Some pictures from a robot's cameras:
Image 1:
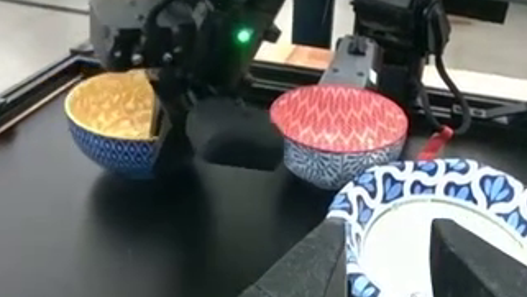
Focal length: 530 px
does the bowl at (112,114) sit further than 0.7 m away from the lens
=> no
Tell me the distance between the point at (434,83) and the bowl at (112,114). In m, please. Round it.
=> 0.36 m
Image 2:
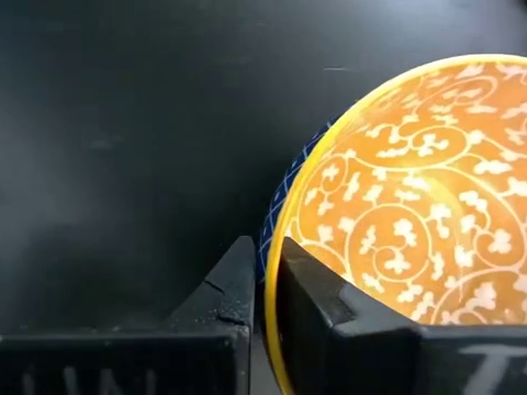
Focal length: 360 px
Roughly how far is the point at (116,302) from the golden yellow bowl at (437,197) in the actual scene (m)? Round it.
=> 0.13 m
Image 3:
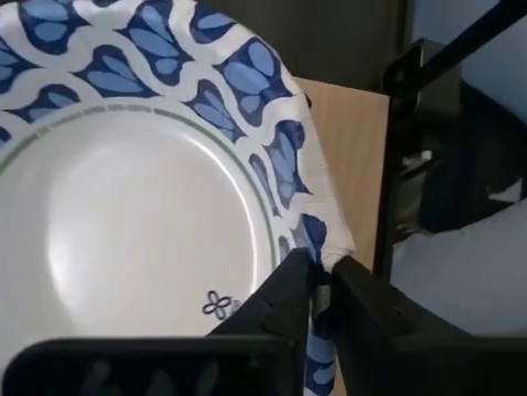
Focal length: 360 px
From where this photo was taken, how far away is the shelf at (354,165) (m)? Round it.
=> 0.18 m
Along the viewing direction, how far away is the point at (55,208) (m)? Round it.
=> 0.15 m
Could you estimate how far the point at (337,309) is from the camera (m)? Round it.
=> 0.08 m
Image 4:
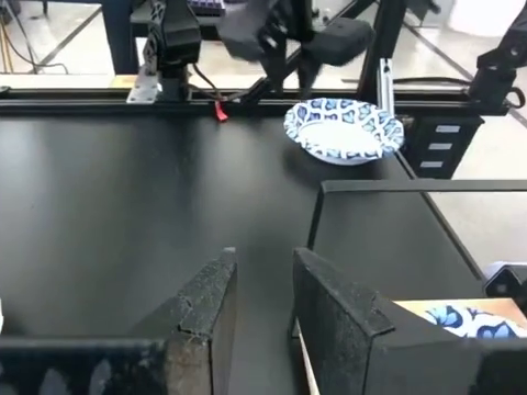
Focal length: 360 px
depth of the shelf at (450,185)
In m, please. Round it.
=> 0.23 m
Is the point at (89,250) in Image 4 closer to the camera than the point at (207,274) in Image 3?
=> no
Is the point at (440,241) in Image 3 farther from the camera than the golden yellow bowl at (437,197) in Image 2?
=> yes
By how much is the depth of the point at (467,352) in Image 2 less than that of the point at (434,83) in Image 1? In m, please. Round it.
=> 0.58 m
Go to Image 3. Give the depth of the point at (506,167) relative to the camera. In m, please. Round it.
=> 0.53 m
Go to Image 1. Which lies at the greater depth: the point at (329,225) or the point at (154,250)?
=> the point at (154,250)
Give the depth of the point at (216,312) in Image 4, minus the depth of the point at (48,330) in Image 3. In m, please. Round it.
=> -0.09 m
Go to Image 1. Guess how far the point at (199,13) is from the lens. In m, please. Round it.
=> 0.34 m
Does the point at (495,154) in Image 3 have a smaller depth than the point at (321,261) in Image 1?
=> no
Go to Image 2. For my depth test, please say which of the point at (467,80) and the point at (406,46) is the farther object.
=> the point at (406,46)
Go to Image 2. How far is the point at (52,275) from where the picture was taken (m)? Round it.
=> 0.12 m
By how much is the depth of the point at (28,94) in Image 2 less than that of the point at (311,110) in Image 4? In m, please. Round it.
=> 0.50 m
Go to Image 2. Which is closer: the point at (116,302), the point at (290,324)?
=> the point at (290,324)
